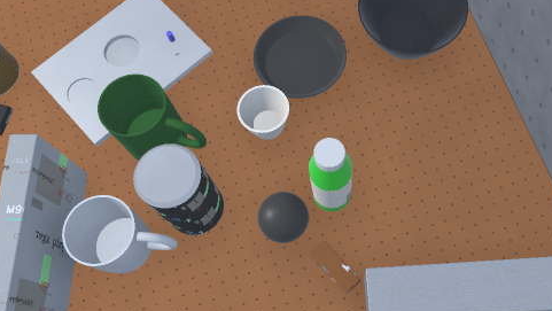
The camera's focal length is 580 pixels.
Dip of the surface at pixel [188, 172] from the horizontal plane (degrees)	0
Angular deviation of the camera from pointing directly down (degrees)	22
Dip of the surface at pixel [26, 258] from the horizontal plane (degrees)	90
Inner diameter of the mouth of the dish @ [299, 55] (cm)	11
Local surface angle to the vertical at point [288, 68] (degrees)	90
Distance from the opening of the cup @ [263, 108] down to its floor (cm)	4
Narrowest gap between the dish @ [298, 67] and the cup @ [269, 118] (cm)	1
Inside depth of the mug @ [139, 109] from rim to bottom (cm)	8
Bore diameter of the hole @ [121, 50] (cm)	5
